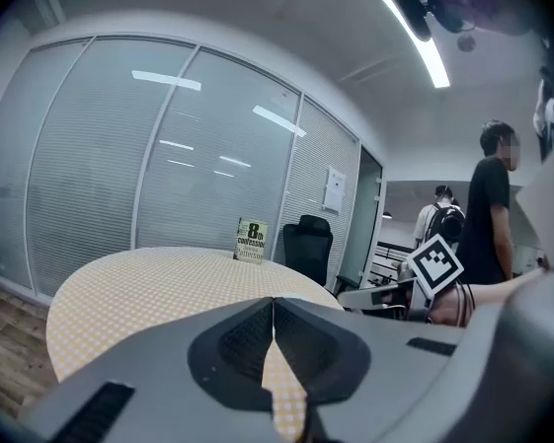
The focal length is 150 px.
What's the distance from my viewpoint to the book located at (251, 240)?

0.833 metres, roughly.

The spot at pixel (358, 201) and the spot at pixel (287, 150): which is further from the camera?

The spot at pixel (358, 201) is further.

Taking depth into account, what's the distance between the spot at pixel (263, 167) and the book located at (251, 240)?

Close to 0.643 metres.

